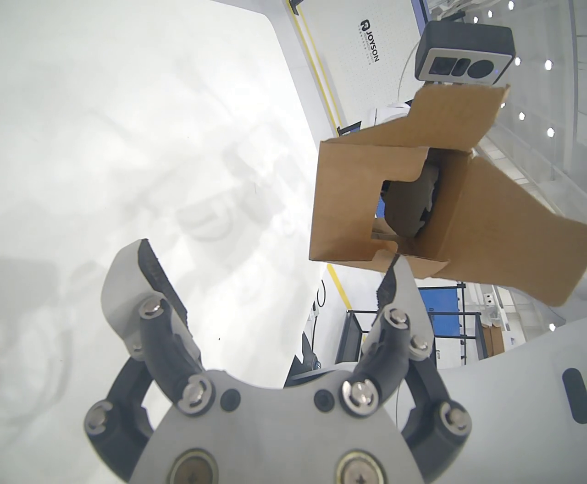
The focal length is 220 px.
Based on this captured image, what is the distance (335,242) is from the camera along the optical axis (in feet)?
0.498

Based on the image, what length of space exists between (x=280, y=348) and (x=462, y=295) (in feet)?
12.821

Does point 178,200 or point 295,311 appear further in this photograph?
point 295,311

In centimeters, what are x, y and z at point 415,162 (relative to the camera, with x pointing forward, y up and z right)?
(11.5, 4.4, 7.2)

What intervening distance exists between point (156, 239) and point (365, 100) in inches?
118.44

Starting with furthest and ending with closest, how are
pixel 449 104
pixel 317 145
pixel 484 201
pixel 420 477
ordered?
pixel 317 145, pixel 484 201, pixel 449 104, pixel 420 477

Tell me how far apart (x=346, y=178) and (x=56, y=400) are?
261mm

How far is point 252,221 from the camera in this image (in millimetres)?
367

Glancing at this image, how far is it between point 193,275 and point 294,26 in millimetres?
3039

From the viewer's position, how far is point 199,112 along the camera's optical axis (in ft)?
0.966

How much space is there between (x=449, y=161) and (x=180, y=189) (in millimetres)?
259

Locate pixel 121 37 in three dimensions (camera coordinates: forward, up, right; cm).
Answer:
(21.2, 22.3, -17.1)

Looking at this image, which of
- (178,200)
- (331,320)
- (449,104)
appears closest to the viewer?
(449,104)

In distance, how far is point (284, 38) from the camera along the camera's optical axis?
1.962 m

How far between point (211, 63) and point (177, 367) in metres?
0.411

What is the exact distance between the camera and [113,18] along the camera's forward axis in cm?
20.5

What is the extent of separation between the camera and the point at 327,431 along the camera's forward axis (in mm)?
50

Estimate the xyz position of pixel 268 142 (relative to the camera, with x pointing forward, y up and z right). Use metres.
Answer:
(0.427, 0.202, -0.024)

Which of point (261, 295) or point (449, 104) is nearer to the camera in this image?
point (449, 104)

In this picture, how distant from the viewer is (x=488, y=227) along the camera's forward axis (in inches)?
4.09

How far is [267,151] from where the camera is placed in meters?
0.421

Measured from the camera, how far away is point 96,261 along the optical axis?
184mm

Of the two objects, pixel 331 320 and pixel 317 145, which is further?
pixel 317 145
